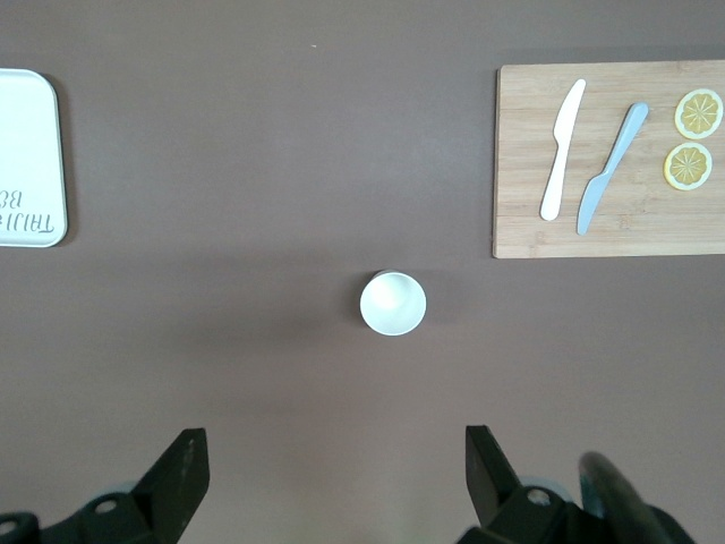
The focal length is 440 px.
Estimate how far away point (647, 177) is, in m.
0.56
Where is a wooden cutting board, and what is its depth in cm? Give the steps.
Position in the image: (634, 204)
Endpoints: (606, 64), (611, 255)
Size in pixels = √((611 - 606)² + (255 - 64)²) = 191 px
True size ≈ 23.8 cm
Depth = focal length · true size / size in pixels = 440 · 23.8 / 191 = 54.8 cm
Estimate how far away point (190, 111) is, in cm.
55.5
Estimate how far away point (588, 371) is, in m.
0.62
